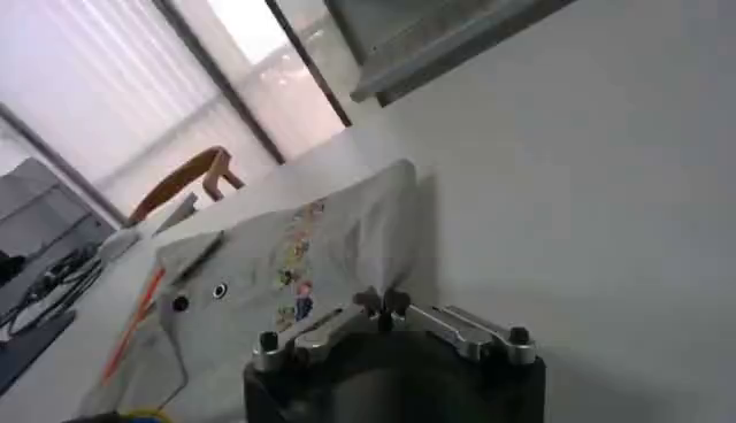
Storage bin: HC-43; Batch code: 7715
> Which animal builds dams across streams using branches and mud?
The beaver builds dams across streams.
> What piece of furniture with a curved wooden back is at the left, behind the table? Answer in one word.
Chair
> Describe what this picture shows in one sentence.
A robotic gripper with metal linkages is held over a pale grey piece of fabric with a colorful print, lying on a white surface in a bright room.
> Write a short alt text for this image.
A gripper reaches toward a crumpled grey cloth on a white tabletop.
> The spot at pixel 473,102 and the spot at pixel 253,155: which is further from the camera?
spot at pixel 253,155
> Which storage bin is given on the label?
The storage bin is HC-43.
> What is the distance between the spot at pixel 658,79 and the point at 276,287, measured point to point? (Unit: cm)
31.1
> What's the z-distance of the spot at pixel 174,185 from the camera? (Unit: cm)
189.9
